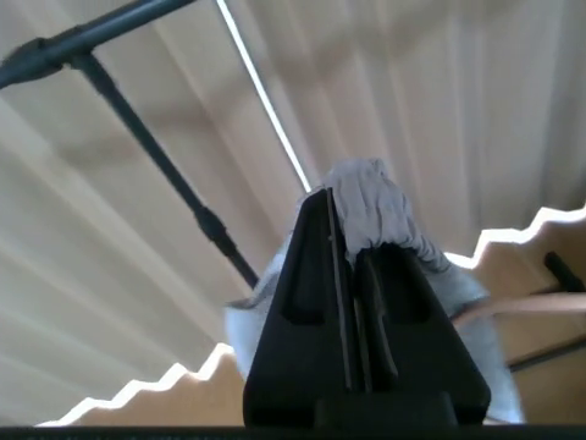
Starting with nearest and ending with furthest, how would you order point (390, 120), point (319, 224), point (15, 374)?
point (319, 224), point (390, 120), point (15, 374)

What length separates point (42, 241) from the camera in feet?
2.80

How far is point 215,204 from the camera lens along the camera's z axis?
885mm

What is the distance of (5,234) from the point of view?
2.685 ft

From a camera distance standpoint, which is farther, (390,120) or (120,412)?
(120,412)

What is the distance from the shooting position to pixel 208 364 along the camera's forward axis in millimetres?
1384

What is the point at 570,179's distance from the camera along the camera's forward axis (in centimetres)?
111.0

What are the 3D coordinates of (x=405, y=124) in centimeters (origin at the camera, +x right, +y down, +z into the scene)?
(24.6, -20.9, 85.5)

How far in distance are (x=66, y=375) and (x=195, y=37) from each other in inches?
42.51

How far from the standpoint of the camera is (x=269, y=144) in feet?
2.72

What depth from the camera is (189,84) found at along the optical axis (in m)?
0.71

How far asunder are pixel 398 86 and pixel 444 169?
27.9cm

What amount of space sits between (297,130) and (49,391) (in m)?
1.13

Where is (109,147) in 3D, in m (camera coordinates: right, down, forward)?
(-0.338, -0.134, 0.746)

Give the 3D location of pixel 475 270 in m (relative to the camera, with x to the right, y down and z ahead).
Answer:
(0.573, 0.159, 1.220)

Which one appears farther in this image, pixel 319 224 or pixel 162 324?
pixel 162 324

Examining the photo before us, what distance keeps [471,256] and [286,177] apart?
70.5 centimetres

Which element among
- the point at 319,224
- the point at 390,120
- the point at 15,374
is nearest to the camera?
the point at 319,224

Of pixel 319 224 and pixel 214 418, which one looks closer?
pixel 319 224

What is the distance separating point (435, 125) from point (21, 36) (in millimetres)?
766

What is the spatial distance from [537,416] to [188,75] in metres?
1.10

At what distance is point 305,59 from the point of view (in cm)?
72.2

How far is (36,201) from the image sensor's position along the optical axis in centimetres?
79.1
